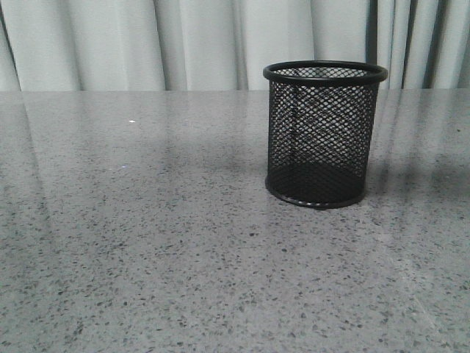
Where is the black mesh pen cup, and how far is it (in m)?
(322, 112), 0.243 m
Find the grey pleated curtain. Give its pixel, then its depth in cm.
(46, 45), 63.7 cm
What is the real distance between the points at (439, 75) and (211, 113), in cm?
43.5
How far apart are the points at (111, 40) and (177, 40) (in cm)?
12.4
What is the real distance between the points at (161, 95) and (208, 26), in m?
0.152
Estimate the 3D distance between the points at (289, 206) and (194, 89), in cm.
45.4
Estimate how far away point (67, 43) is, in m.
0.650
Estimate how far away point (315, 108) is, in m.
0.242
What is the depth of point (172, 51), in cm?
69.2
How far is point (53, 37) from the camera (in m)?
0.633
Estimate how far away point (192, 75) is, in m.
0.662
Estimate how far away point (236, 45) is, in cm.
69.7
